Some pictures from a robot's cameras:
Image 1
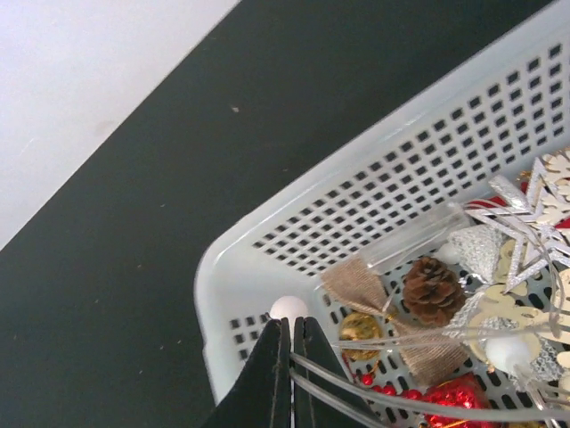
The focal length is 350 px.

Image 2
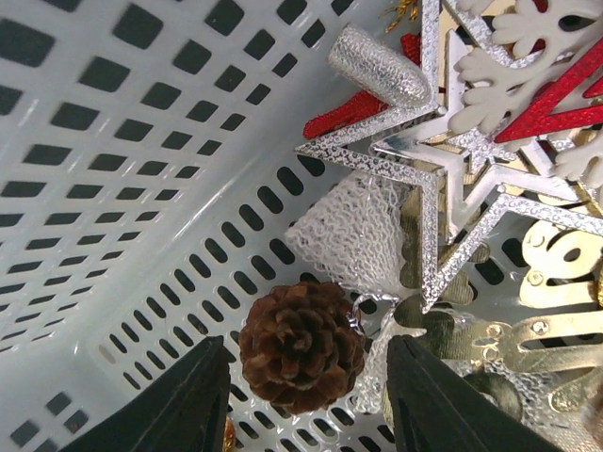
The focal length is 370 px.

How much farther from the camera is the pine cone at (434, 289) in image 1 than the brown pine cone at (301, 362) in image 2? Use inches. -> 5.5 inches
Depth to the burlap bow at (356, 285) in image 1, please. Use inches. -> About 10.7 inches
